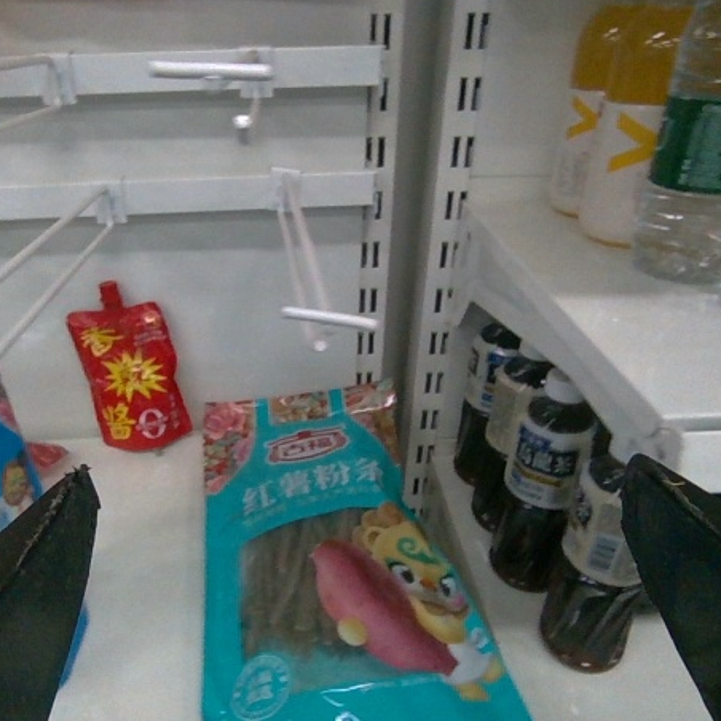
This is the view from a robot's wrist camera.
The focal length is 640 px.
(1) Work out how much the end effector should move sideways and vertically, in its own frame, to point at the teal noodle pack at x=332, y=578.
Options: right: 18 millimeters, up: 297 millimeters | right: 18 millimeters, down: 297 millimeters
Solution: right: 18 millimeters, down: 297 millimeters
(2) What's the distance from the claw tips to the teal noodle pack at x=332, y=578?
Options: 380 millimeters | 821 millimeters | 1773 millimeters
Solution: 380 millimeters
